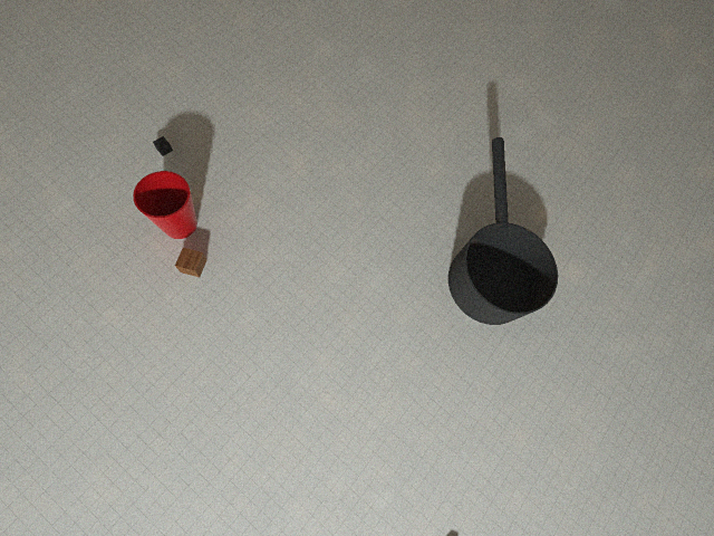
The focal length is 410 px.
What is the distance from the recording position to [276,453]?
25.70 inches

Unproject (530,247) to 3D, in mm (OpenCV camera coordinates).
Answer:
(326, -39, 773)

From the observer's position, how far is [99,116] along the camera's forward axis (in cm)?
82.3

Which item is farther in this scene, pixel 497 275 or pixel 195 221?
pixel 497 275

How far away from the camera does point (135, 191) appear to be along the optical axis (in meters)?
0.66

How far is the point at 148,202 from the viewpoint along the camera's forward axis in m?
0.70

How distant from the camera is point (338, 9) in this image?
1012mm

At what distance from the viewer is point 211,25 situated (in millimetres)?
943

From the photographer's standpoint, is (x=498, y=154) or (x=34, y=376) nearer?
(x=34, y=376)

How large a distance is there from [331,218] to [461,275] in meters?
0.27

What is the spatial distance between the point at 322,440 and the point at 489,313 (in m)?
0.35

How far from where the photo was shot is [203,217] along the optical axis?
77.6cm

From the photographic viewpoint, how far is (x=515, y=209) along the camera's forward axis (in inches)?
34.41

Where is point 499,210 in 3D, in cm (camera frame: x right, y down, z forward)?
(26.0, -10.5, 75.3)

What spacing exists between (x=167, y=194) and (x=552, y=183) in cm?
79.0

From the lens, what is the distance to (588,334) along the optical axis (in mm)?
795

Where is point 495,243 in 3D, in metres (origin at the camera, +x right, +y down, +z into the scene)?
(0.276, -0.048, 0.818)

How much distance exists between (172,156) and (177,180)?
0.510 ft

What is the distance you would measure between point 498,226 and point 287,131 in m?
0.47

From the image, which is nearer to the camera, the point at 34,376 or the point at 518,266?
the point at 34,376

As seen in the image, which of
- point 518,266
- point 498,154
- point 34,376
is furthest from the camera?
point 518,266

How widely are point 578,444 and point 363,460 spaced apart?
0.38 meters

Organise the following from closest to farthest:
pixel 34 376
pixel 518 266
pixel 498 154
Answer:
pixel 34 376, pixel 498 154, pixel 518 266
